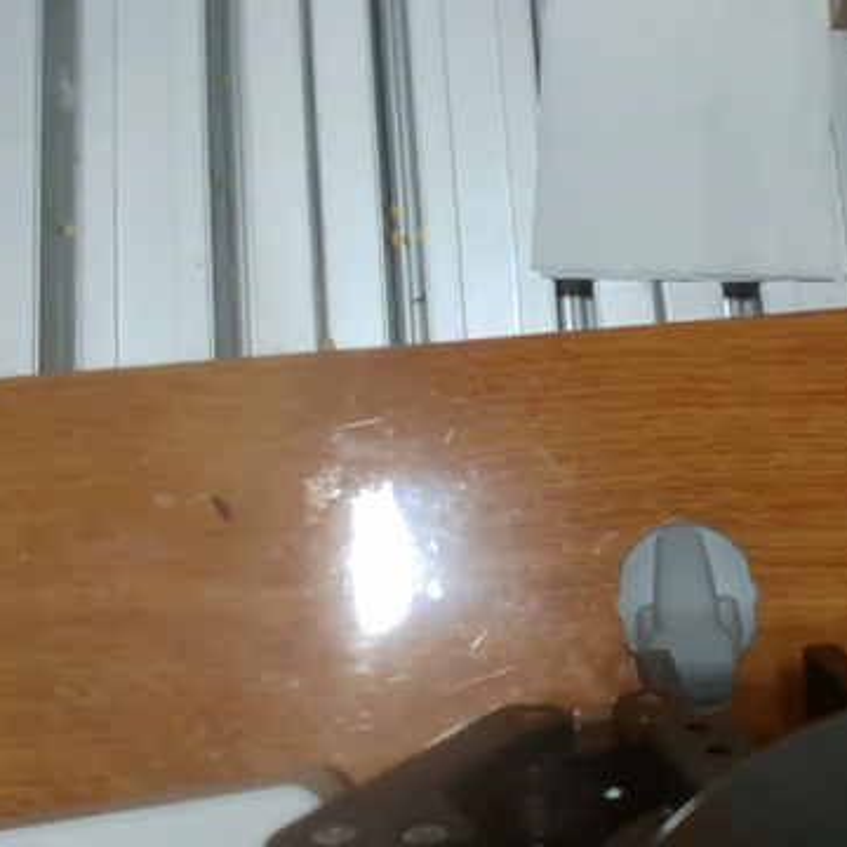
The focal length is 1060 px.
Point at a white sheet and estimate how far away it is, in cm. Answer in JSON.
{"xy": [688, 179], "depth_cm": 29.1}
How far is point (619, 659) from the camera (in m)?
0.265
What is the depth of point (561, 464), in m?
0.274
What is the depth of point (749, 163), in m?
0.292
